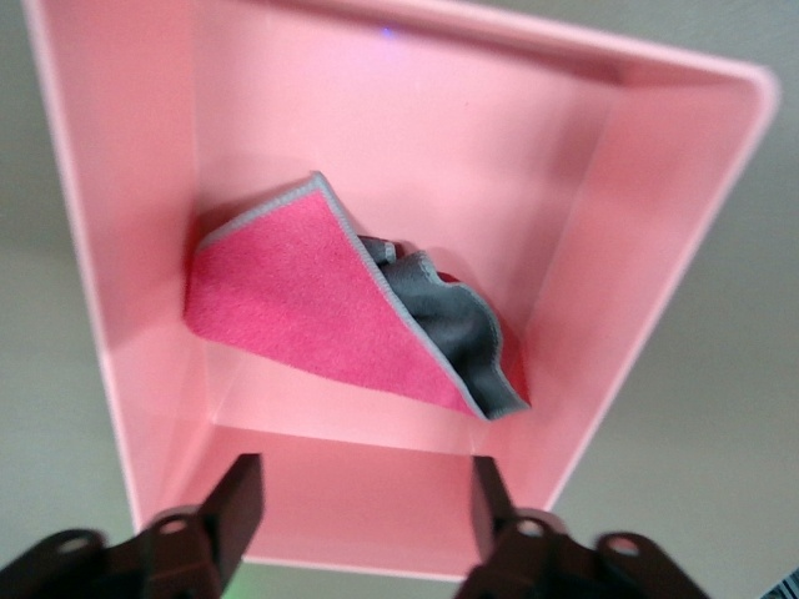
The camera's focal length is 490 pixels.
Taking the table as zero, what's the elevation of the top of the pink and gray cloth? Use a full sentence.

Measured up from the table, the highest point of the pink and gray cloth is at 1.3 inches.

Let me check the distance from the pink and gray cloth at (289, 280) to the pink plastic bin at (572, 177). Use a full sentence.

The estimated distance from the pink plastic bin at (572, 177) to the pink and gray cloth at (289, 280) is 6.9 inches.

